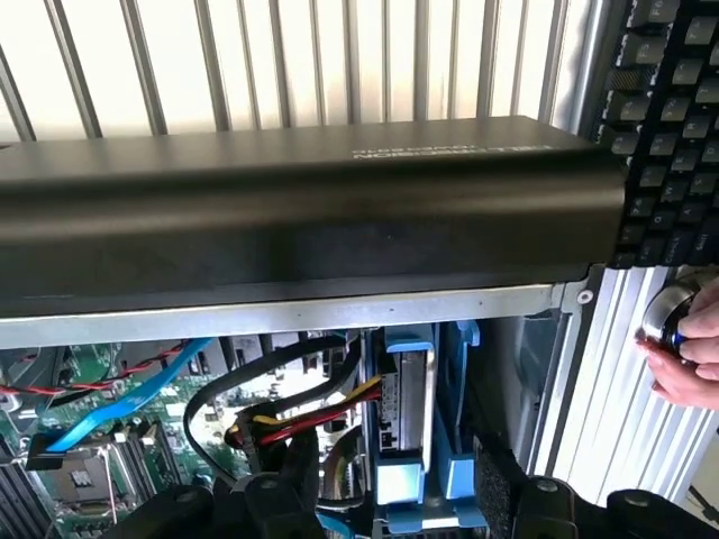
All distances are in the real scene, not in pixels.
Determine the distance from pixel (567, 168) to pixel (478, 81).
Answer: Roughly 16.8 centimeters.
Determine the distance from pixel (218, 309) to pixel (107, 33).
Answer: Roughly 20.9 centimeters.
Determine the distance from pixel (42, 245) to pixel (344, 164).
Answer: Roughly 8.7 centimeters.
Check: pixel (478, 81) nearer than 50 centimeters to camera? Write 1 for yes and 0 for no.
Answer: 1
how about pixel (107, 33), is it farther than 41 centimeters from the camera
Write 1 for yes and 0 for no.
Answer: 0
